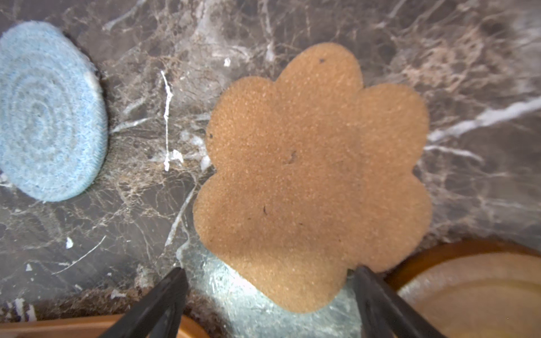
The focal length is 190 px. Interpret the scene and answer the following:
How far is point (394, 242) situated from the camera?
9.2 centimetres

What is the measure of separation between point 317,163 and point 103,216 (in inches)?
5.88

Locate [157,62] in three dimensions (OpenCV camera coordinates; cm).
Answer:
(-6.5, -5.8, 11.1)

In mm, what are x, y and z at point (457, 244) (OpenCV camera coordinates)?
(90, 34, 90)

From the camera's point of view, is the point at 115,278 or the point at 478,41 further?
the point at 115,278

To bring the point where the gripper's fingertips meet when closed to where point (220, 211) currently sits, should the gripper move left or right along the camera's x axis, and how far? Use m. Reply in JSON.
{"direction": "left", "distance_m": 0.026}

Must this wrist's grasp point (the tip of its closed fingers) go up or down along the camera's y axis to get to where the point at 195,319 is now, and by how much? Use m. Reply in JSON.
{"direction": "down", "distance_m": 0.043}

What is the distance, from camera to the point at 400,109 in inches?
3.27

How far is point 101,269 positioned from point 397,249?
0.193m

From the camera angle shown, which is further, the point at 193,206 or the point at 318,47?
the point at 193,206

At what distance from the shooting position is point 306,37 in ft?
0.311

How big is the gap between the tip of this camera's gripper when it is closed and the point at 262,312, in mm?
39

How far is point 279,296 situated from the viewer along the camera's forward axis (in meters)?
0.107

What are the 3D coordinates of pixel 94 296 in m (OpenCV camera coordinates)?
(-0.131, 0.090, 0.142)

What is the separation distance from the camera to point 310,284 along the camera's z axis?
10.3cm

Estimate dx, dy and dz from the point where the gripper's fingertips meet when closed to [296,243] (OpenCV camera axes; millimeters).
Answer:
(16, -13, 8)

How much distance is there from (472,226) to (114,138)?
0.205m

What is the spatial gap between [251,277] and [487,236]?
0.117 metres

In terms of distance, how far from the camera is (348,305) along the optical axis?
10.6cm

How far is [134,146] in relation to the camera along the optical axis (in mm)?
121

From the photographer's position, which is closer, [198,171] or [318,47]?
[318,47]

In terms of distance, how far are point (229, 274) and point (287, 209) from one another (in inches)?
2.21

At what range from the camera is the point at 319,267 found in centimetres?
10.1

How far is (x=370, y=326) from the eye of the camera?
7.9cm

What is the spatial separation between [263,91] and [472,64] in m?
0.093
